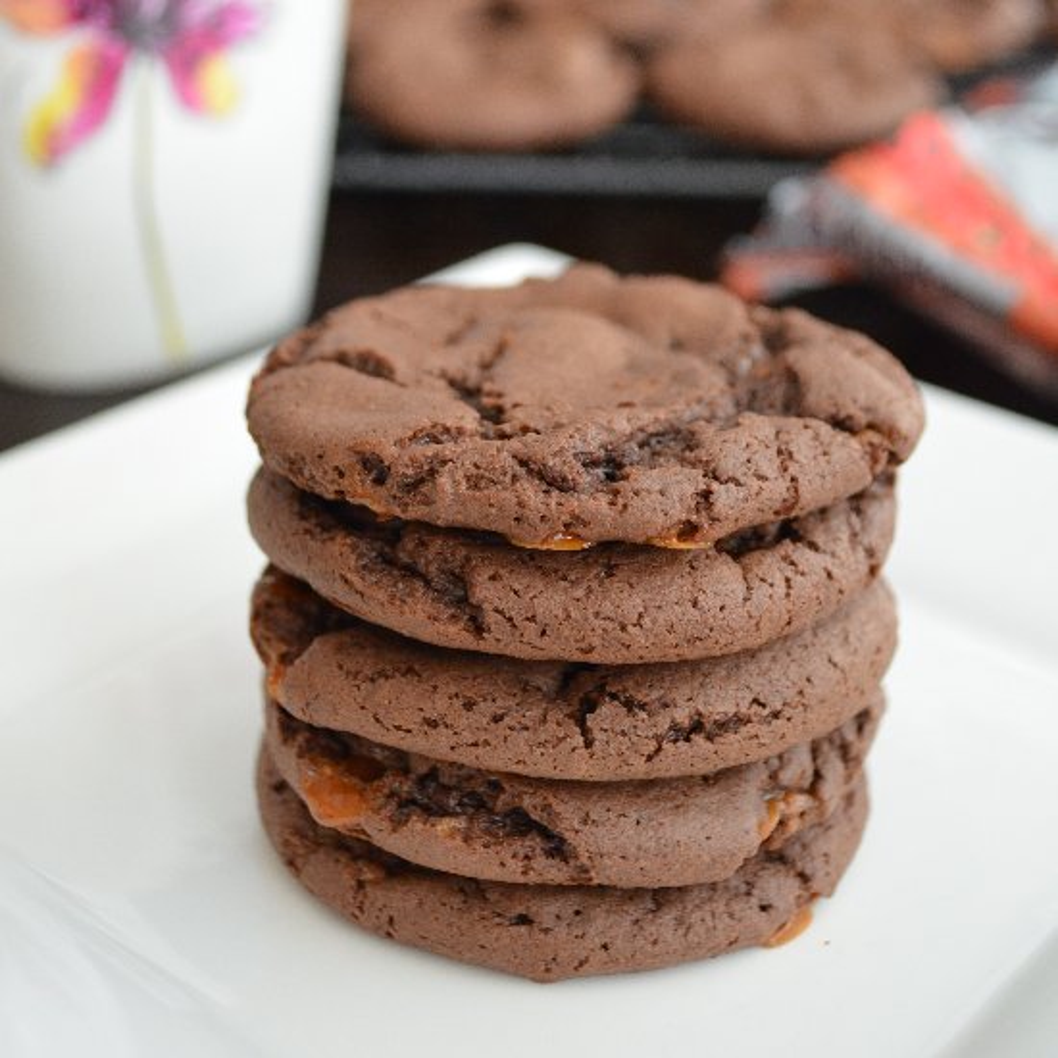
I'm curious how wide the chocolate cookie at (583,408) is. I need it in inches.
around 2.9 inches
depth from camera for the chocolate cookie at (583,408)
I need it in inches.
around 10.1 inches
